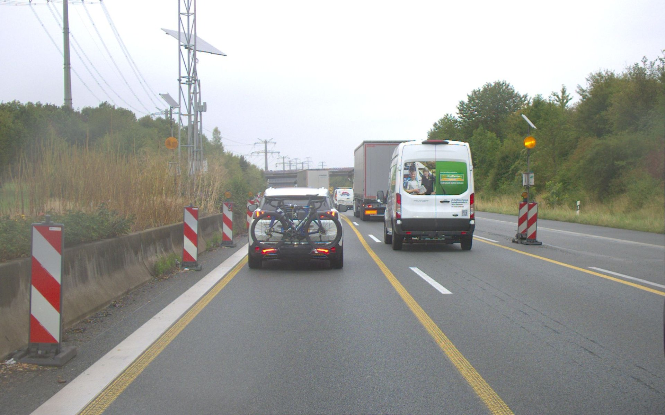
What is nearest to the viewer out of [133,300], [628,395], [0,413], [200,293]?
[0,413]

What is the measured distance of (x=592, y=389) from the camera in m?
9.04

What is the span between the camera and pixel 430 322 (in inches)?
536

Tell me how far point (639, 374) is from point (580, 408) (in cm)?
180

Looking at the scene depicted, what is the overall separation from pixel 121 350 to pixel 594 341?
4.70 m

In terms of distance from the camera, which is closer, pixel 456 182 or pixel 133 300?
pixel 133 300

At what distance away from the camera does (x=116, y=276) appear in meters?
16.1

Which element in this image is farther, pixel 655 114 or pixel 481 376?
pixel 655 114

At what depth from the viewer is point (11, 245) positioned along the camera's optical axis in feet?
37.5

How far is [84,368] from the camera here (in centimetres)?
997

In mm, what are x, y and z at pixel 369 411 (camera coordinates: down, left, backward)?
(1434, -270, -8235)

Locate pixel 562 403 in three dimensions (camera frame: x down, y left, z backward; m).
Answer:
(1.43, -1.66, -8.49)

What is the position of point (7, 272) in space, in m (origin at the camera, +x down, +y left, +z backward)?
(0.62, 2.89, -10.64)

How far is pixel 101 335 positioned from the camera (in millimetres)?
12325

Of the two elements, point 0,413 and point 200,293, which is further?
point 200,293

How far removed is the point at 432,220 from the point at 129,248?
497 inches

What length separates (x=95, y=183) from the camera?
18166mm

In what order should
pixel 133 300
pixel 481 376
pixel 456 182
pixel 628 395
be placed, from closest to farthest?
pixel 628 395
pixel 481 376
pixel 133 300
pixel 456 182

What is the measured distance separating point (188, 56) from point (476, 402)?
30.5 meters

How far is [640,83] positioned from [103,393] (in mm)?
71680

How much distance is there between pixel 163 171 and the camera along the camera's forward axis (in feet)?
90.0

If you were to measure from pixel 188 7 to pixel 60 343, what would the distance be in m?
28.7

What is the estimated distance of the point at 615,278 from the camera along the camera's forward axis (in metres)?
20.4
